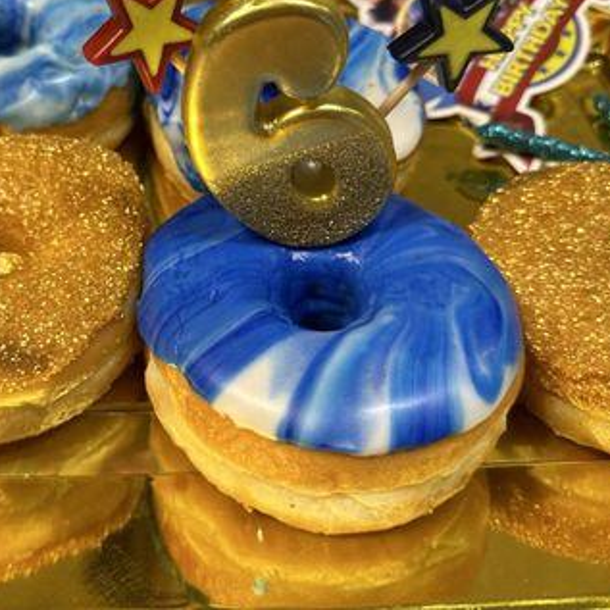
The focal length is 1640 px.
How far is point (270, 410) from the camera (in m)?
0.368
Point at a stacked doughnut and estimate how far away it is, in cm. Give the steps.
Pixel: (328, 362)
Opposite edges: (139, 328), (512, 397)
Size in pixels = √((512 - 139)² + (397 - 328)²) = 379 px
Real size ≈ 8.8 cm
Distance from the camera = focal length · real size / size in pixels = 1640 · 8.8 / 379 = 38.1 cm
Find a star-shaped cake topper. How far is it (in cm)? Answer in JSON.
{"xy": [143, 22], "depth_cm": 37.9}
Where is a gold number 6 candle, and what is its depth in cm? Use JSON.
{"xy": [287, 131], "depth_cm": 38.7}
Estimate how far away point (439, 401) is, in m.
0.367
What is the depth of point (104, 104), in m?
0.491
